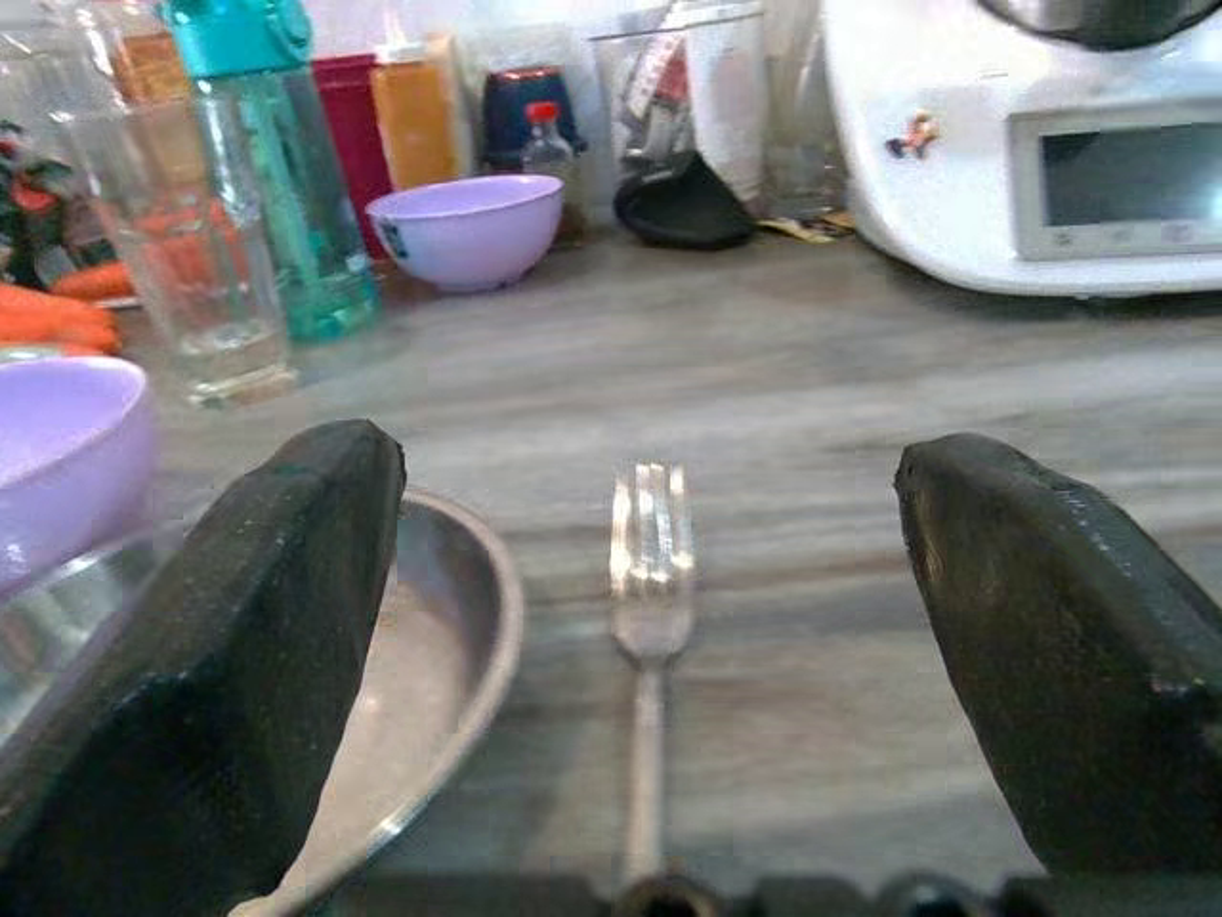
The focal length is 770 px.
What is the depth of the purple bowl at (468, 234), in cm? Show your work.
True span ≈ 12.0 cm
Opposite edges: (385, 247), (557, 222)
Span in the image = √((557 - 385)² + (247 - 222)²) = 174 px
Distance from the camera = focal length × true span / span in the image = 770 × 12.0 / 174 = 53.1 cm
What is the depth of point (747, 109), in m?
0.593
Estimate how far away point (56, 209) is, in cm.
61.7
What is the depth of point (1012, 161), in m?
0.395
